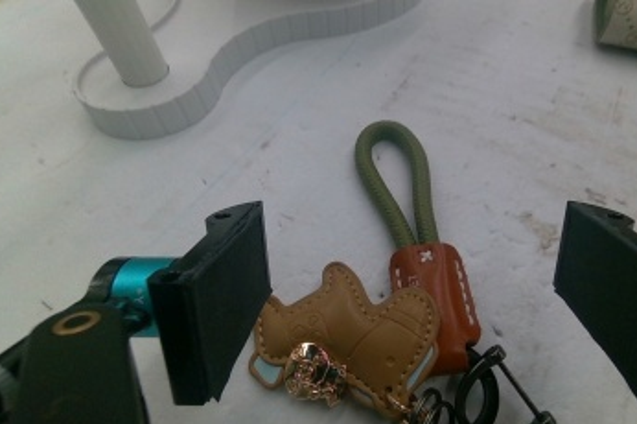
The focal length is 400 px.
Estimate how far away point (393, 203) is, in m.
0.151
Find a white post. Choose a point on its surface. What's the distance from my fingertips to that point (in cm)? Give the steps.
Where the fingertips would meet: pixel (411, 247), depth ≈ 11.4 cm
White post: pixel (129, 37), depth ≈ 16.1 cm
Forward = object depth - fingertip depth = 16.1 - 11.4 = 4.7 cm
Right of the fingertips ≈ -11.0 cm
Down from the fingertips ≈ -8.2 cm
Total distance = sqrt(forward^2 + right^2 + down^2) = sqrt(4.7^2 + (-11.0)^2 + (-8.2)^2) = 14.5 cm
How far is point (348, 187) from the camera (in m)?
0.161
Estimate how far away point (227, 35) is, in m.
0.197
